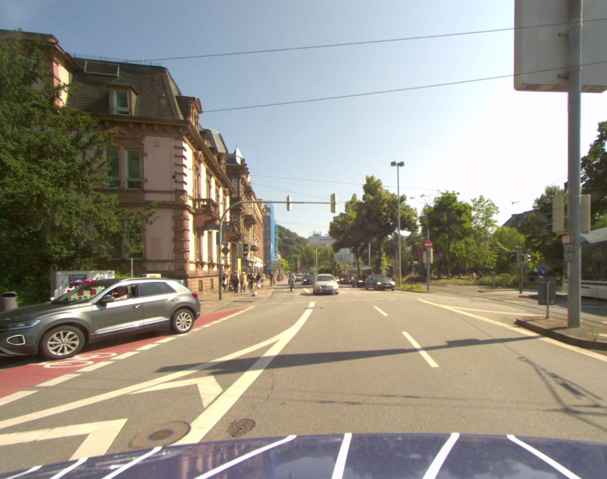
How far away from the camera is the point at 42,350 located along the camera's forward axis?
21.2ft

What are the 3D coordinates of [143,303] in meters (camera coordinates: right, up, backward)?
(-3.73, -1.57, -8.10)

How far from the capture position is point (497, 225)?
65764mm

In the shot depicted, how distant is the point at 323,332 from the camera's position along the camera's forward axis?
338 inches

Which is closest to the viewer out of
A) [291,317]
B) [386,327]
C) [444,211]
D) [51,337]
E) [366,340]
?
[51,337]

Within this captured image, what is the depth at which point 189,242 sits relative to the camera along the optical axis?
65.1 feet

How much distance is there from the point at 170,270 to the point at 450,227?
39328 mm

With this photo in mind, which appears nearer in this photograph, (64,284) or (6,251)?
(6,251)

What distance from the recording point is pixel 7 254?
40.7 ft

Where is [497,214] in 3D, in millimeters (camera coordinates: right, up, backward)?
(44221, 5861, -67187)

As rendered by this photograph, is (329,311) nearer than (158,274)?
Yes

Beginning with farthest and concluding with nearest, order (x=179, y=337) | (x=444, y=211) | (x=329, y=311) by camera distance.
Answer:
(x=444, y=211), (x=329, y=311), (x=179, y=337)

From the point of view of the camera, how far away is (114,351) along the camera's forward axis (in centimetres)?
780

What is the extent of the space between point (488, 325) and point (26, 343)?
11324 millimetres

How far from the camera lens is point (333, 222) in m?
47.2

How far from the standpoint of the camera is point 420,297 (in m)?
22.1

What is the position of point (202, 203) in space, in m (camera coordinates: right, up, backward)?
(-6.12, 2.16, -21.50)

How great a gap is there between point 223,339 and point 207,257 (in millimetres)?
16508

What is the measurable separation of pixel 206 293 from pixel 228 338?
50.4ft

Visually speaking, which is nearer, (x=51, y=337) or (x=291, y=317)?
(x=51, y=337)

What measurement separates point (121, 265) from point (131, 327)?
1272 centimetres

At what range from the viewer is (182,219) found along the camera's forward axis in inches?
769

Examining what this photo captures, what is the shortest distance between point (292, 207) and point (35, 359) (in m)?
14.8
